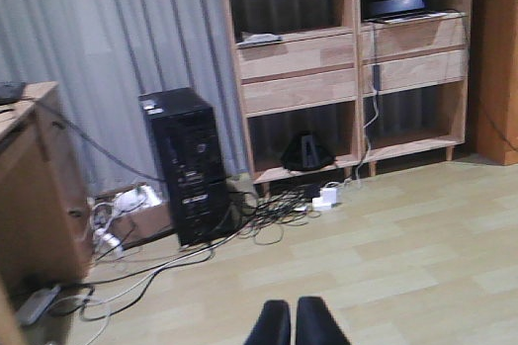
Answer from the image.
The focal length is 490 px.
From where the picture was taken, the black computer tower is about 200 cm away.
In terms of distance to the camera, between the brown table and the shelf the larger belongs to the shelf.
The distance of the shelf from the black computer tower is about 87 cm.
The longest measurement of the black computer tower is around 70 cm.
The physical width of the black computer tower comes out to 25 cm.
